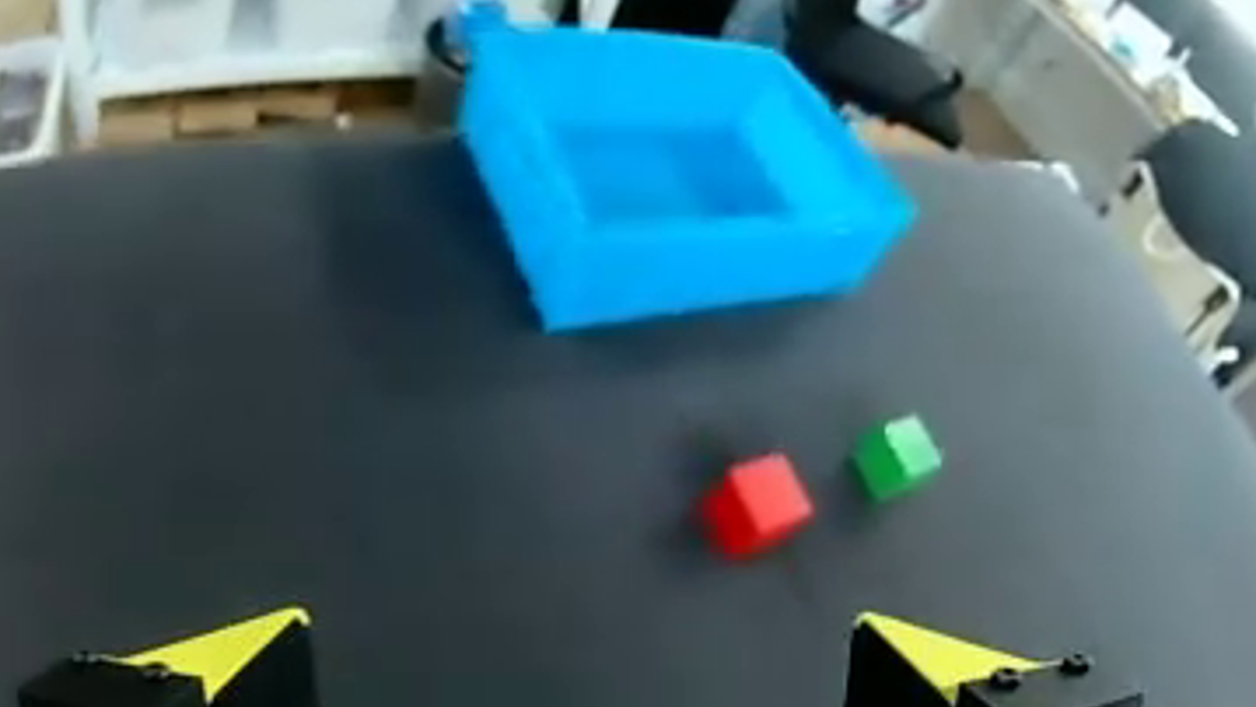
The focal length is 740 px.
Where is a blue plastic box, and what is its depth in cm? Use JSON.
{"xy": [669, 176], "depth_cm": 46.1}
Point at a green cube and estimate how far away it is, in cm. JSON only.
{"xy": [893, 456], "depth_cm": 34.4}
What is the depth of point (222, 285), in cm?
31.4
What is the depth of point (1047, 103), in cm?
250.6
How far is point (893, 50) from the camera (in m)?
1.487
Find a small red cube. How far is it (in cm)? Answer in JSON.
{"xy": [753, 509], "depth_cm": 29.6}
